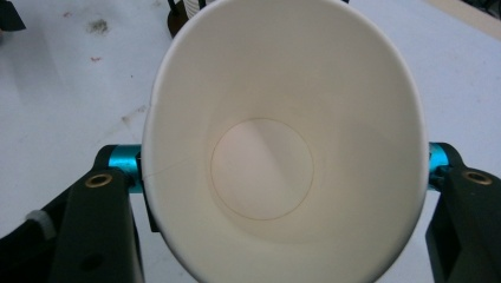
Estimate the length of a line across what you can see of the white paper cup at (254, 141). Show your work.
Physical size ~ 7.8 cm
Opposite edges: (144, 141), (427, 141)
Size in pixels = 427 - 144 = 283 px
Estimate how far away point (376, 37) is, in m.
0.074
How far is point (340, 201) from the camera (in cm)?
8.7
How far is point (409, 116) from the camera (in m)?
0.074
